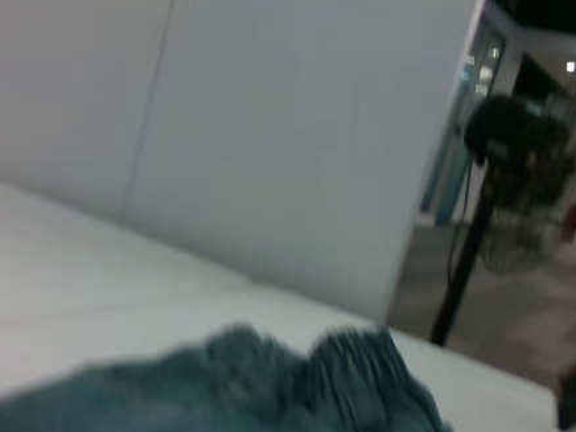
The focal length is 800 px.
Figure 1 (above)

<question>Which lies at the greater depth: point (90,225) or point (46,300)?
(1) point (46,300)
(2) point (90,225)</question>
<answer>(2) point (90,225)</answer>
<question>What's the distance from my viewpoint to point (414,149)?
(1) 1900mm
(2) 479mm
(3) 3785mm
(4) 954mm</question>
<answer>(4) 954mm</answer>
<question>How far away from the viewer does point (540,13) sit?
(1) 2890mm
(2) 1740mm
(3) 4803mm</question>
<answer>(3) 4803mm</answer>
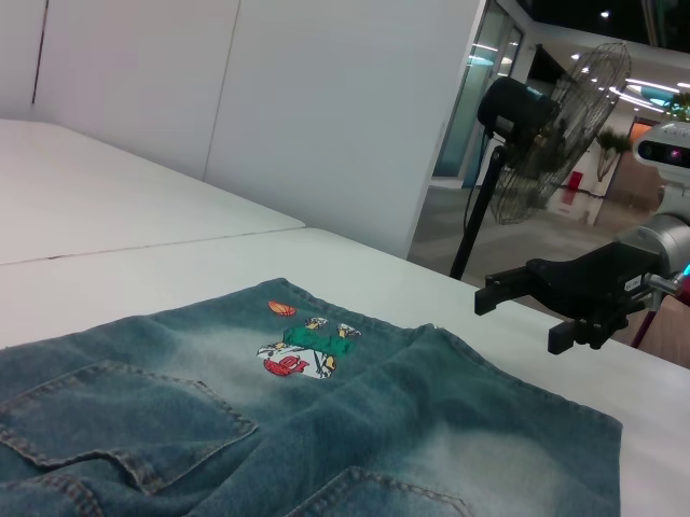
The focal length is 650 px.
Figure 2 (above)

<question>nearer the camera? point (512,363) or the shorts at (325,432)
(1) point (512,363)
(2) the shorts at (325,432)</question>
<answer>(2) the shorts at (325,432)</answer>
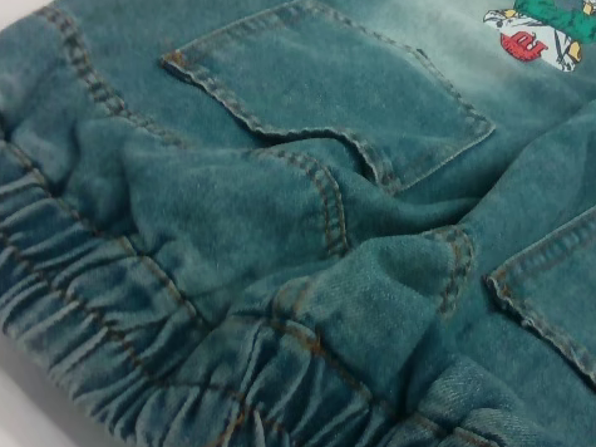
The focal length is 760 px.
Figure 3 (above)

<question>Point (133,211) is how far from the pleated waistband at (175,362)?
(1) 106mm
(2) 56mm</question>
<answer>(2) 56mm</answer>
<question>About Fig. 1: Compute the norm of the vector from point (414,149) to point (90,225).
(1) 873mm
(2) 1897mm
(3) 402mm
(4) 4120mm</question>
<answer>(3) 402mm</answer>
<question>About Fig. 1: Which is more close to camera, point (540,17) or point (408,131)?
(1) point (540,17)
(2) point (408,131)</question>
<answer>(2) point (408,131)</answer>
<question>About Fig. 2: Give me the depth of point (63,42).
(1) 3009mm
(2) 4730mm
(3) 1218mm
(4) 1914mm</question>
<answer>(3) 1218mm</answer>
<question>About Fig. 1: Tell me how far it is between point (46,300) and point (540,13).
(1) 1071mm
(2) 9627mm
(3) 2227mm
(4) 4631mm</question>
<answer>(4) 4631mm</answer>
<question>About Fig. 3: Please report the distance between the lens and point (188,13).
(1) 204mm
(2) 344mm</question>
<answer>(2) 344mm</answer>
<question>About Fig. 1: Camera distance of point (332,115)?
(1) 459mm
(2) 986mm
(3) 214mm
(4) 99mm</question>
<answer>(2) 986mm</answer>
